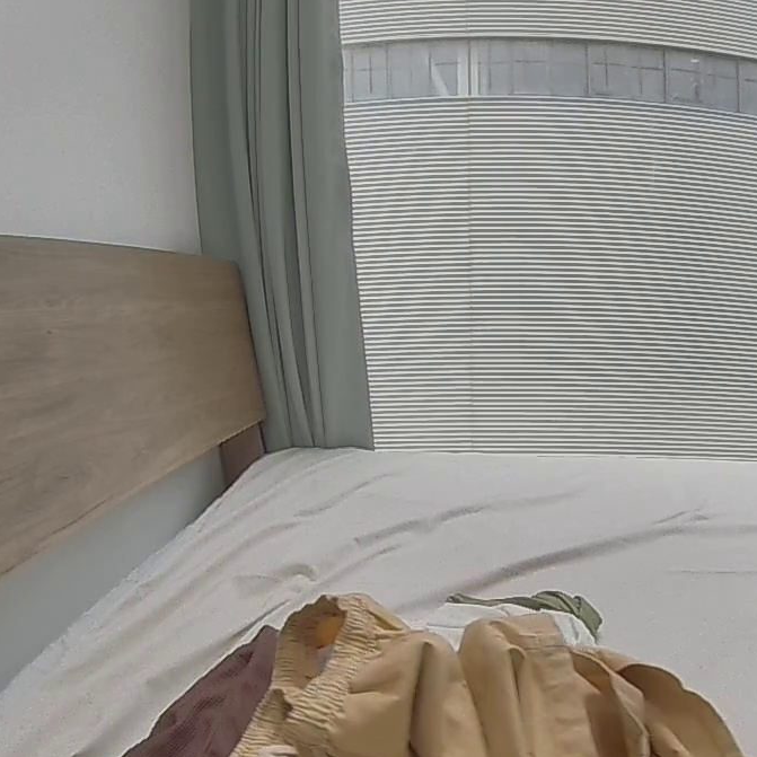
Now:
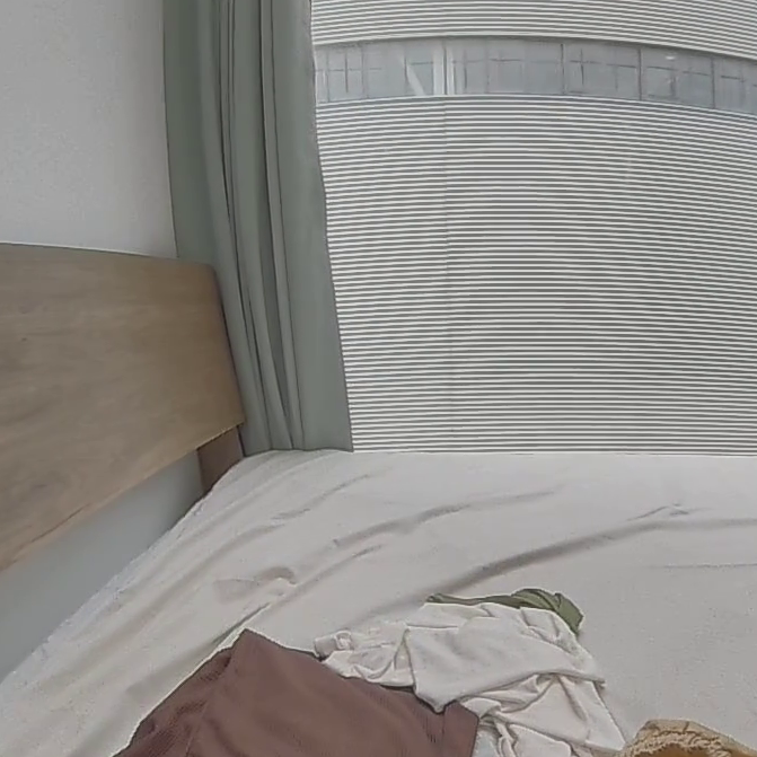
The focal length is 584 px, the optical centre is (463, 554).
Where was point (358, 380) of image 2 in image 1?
[380, 380]
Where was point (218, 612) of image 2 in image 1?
[238, 607]
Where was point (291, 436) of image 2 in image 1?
[312, 433]
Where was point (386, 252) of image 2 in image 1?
[406, 251]
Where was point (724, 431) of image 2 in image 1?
[745, 436]
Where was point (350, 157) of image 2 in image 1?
[369, 156]
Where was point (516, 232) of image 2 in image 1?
[539, 234]
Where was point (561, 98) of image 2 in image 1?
[585, 100]
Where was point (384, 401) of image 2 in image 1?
[405, 400]
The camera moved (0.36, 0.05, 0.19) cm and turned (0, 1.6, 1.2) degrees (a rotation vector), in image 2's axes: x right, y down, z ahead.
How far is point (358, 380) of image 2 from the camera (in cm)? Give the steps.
Match in image 1: (380, 380)
Lens distortion: small
Corrected for the turn = (380, 380) rotated by (0, -1.6, -1.2) degrees = (360, 381)
Parallax in x = 360 - 358 = 2 px, too small to triangulate
Depth by eye ≈ 145.4 cm
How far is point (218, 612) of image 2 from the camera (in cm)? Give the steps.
Match in image 1: (238, 607)
Lens distortion: too large to triangulate
Depth by eye ≈ 68.3 cm
